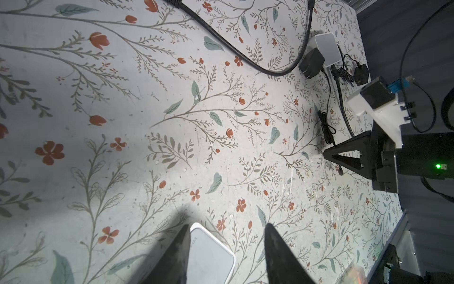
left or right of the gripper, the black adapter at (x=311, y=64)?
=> Right
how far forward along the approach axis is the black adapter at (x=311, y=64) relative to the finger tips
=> 11.3 inches
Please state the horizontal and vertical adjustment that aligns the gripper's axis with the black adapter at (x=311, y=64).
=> 6.9 inches right; 2.9 inches up
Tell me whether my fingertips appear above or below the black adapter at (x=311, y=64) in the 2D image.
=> Below
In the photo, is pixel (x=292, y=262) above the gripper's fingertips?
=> No
